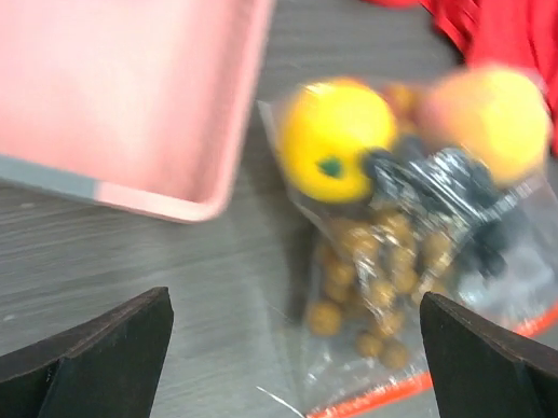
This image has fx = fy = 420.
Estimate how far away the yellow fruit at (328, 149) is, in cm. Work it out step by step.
Real size ≈ 7.7 cm
Endpoints: (307, 195), (360, 82)
Size in the image = sqrt((360 - 307)^2 + (195 - 82)^2) = 125 px
Depth = focal length * real size / size in the image = 420 * 7.7 / 125 = 25.9 cm
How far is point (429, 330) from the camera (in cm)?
13.9
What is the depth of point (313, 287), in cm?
31.9
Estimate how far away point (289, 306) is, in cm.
33.0
